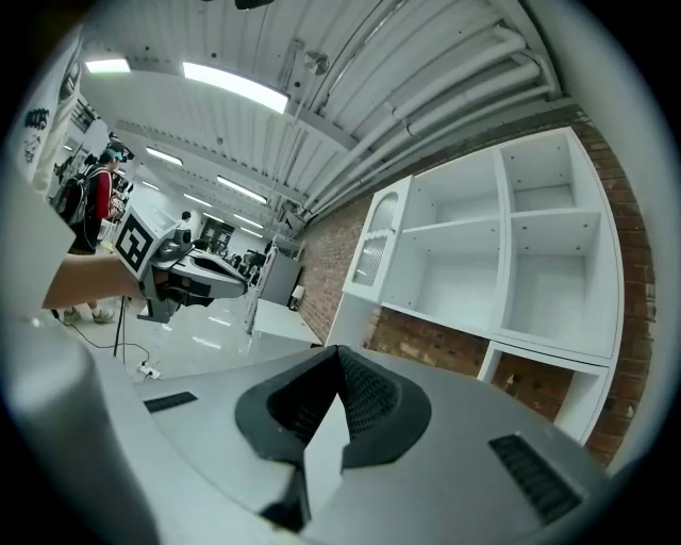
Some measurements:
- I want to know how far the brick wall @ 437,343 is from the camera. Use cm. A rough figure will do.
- Estimated at 64 cm.
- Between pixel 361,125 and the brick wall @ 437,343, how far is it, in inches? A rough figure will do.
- About 79 in, straight-line.
